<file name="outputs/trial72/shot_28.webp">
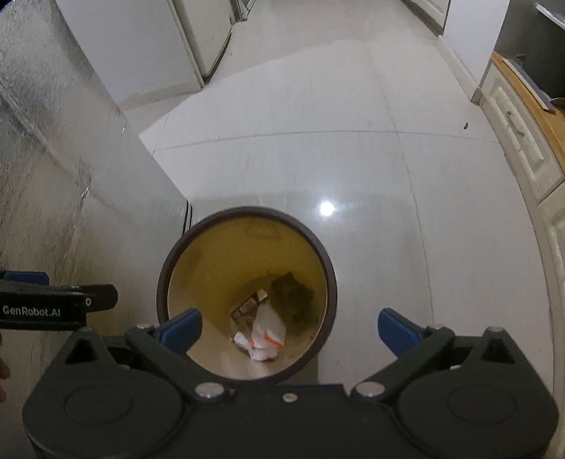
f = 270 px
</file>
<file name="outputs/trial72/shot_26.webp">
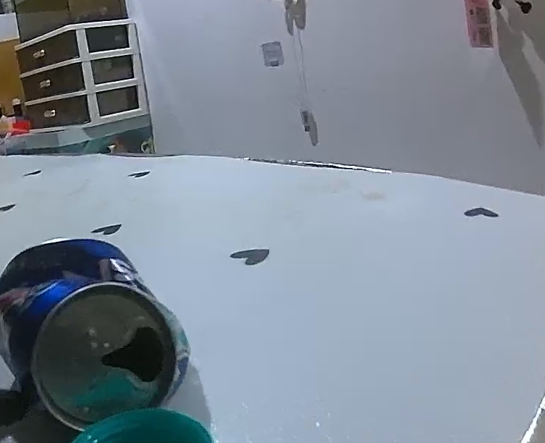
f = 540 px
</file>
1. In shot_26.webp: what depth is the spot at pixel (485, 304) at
roughly 26.4 cm
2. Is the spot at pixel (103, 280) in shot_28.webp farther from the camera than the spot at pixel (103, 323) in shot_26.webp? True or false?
true
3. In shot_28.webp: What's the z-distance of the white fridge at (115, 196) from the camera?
roughly 39.4 cm
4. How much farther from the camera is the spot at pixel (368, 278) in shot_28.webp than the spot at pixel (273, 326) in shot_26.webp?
33.0 cm
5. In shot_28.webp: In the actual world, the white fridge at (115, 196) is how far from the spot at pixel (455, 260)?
roughly 73.7 cm
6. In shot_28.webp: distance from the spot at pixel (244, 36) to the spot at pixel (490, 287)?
roughly 147.6 cm
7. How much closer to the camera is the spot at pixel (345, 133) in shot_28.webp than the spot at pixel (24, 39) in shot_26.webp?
67.1 cm
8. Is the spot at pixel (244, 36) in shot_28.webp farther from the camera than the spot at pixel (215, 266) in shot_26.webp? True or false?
true
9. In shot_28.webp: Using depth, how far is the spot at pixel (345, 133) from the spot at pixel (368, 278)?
roughly 43.9 cm
